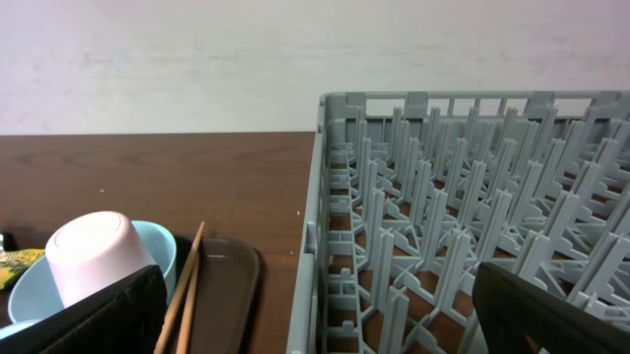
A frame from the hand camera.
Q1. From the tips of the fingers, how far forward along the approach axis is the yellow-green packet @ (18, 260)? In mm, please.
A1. About 180mm.

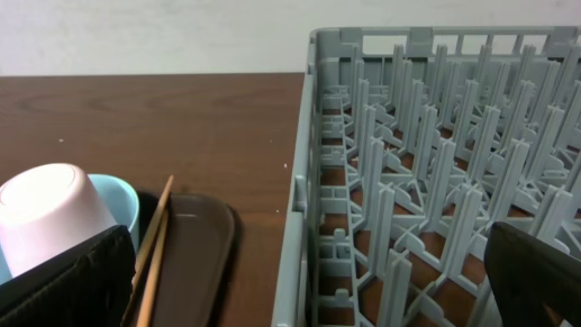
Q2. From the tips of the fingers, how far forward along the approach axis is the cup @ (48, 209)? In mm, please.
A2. About 112mm.

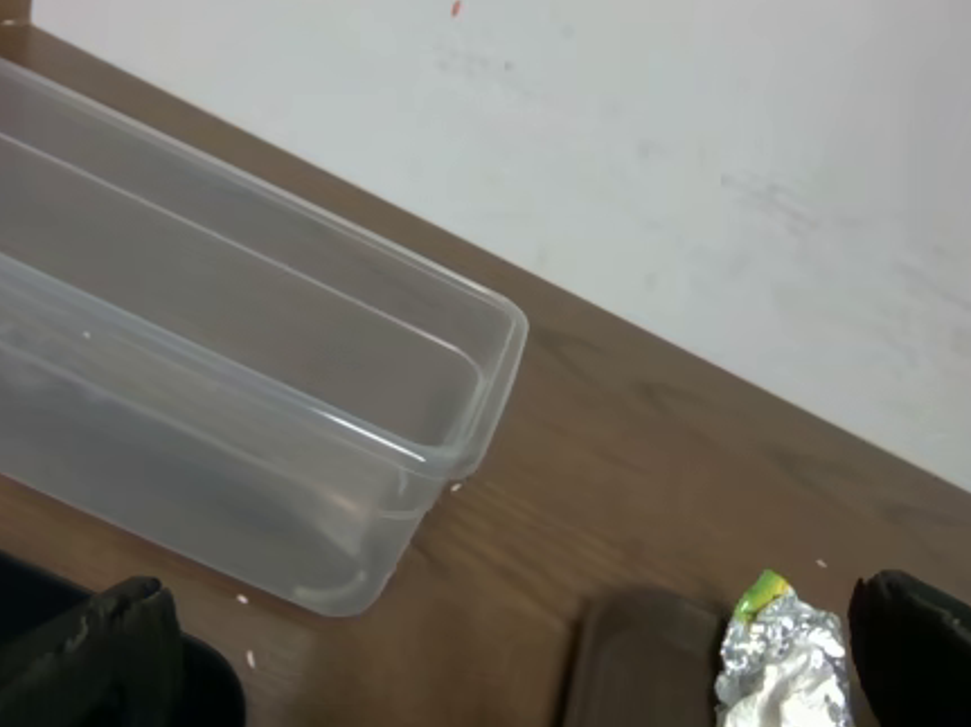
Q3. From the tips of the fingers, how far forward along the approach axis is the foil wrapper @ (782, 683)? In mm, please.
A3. About 133mm.

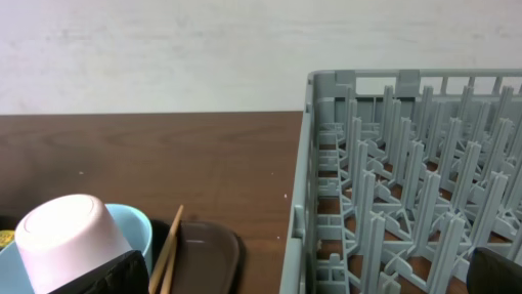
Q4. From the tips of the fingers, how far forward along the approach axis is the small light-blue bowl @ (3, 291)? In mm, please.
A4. About 113mm.

